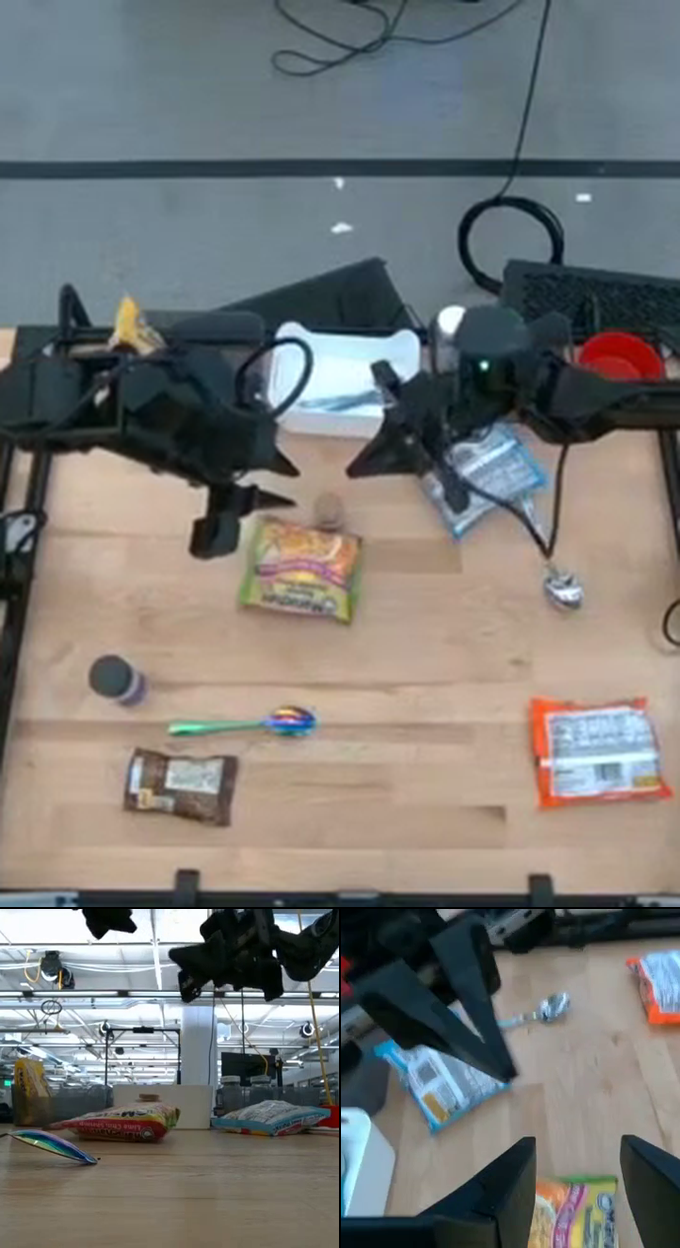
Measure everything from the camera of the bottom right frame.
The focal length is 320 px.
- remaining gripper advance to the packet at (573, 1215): 16.4 centimetres.
